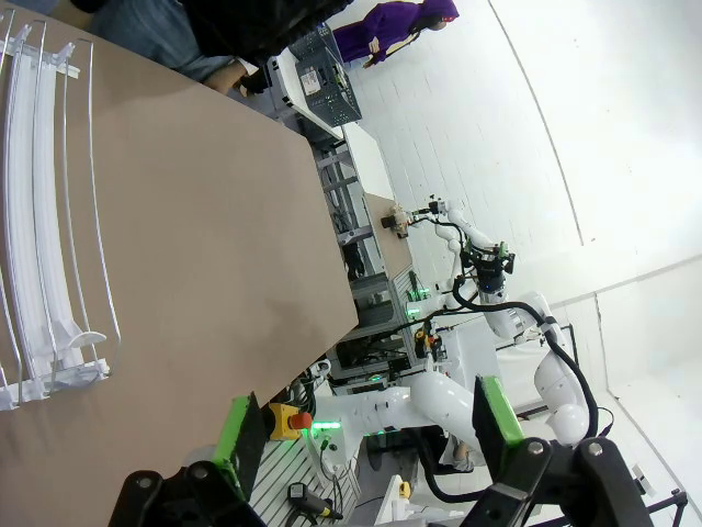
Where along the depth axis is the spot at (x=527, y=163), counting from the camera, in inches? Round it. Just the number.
161

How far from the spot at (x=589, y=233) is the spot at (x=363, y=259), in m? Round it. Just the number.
2.60

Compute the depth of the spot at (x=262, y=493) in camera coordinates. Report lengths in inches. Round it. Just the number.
29

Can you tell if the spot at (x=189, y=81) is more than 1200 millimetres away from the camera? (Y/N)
N

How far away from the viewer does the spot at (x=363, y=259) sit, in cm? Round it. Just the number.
424

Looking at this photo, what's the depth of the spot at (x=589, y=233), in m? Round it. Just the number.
3.96

